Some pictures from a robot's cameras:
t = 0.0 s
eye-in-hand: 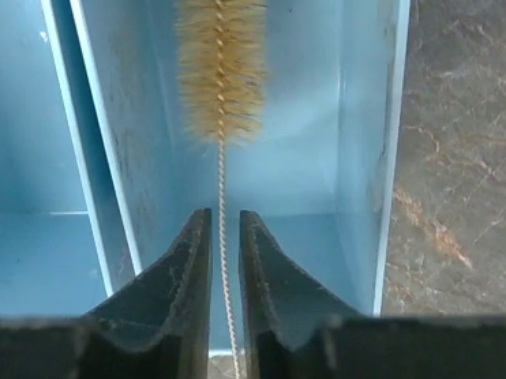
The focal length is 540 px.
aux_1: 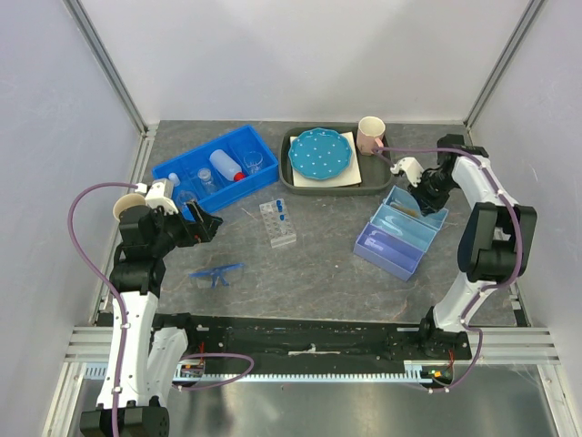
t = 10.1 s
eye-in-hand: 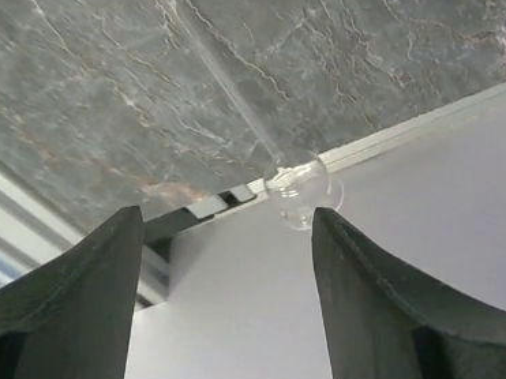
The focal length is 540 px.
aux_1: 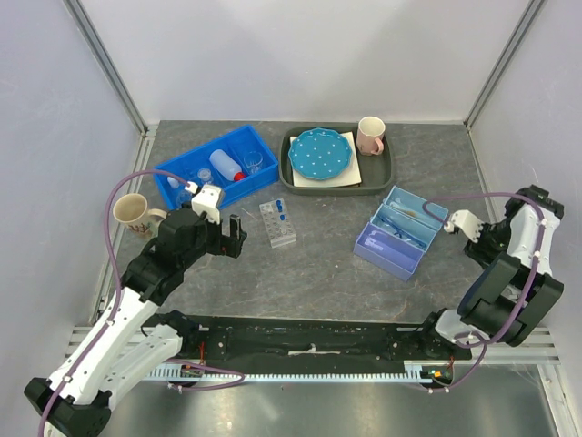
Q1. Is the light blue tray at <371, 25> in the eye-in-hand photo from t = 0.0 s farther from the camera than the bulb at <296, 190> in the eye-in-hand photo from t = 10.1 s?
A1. no

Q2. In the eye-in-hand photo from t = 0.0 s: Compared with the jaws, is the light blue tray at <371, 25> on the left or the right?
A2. right

